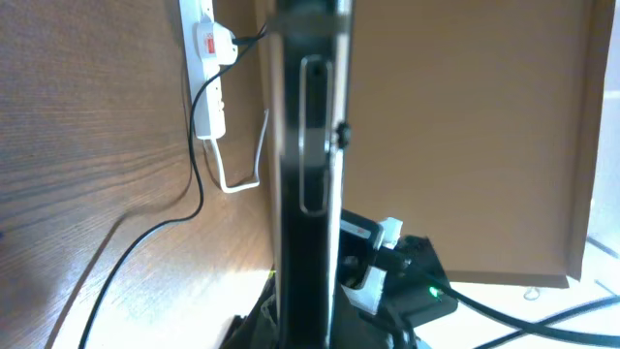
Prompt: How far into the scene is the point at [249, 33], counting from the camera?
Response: Roughly 28.4 in.

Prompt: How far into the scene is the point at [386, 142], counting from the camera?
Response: Roughly 31.9 in.

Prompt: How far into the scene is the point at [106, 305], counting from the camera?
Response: Roughly 10.6 in.

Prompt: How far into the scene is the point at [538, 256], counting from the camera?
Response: Roughly 32.2 in.

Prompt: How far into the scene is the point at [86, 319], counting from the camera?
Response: Roughly 9.8 in.

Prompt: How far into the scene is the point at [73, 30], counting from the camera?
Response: Roughly 9.7 in.

